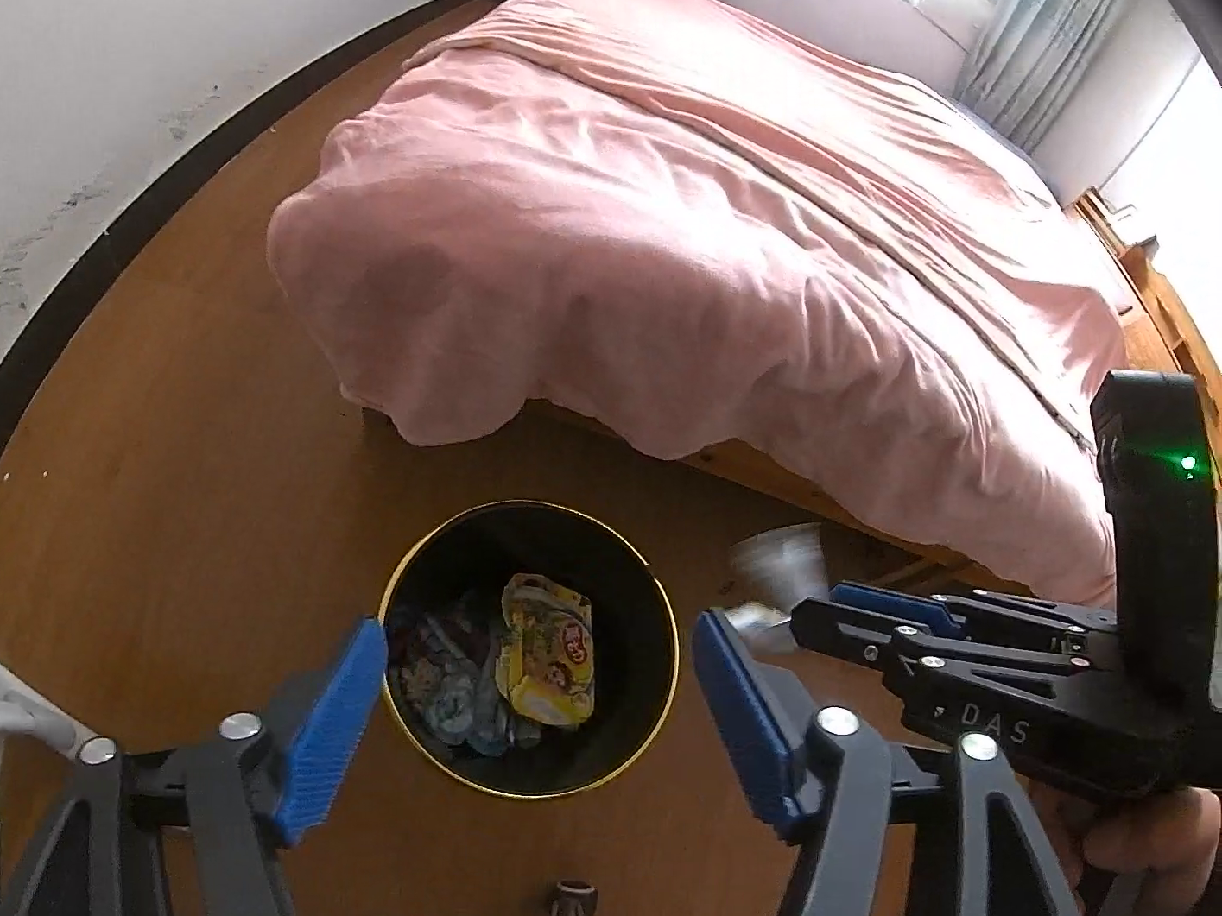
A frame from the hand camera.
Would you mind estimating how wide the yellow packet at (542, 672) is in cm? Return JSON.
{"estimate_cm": 9.4}

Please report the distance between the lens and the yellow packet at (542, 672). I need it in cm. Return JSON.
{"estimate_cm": 51.4}

